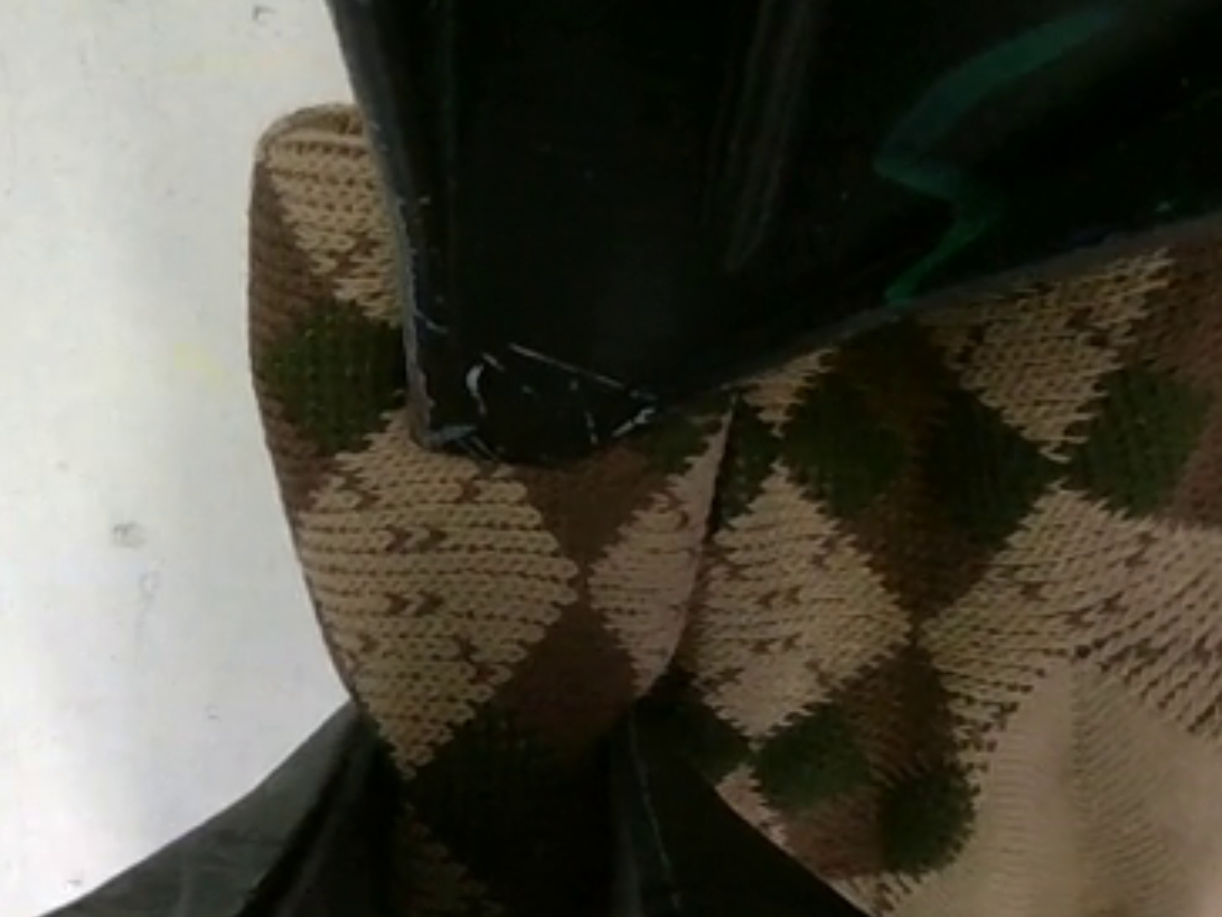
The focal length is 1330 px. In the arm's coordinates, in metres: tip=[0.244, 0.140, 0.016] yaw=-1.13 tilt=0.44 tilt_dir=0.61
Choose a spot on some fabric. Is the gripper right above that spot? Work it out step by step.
Fabric: pixel (1028, 599)
Spot straight below the gripper: (504, 714)
Gap right in the image ≈ 0.052 m
Gap up in the image ≈ 0.022 m
Image right, in the arm's axes = (cos(yaw), sin(yaw)) = (cos(-1.13), sin(-1.13)) = (0.427, -0.904)
Image up, in the arm's axes = (-sin(yaw), cos(yaw)) = (0.904, 0.427)
Move = gap right · image right + gap up · image up = 0.052 · (0.427, -0.904) + 0.022 · (0.904, 0.427) = (0.042, -0.038) m
Target = tip + move = (0.244, 0.140) + (0.042, -0.038) = (0.286, 0.102) m
Length of the move = √(0.042² + (-0.038)²) = 0.057 m
Lined up (within 0.02 m)? 0.057 ≥ 0.02, so no
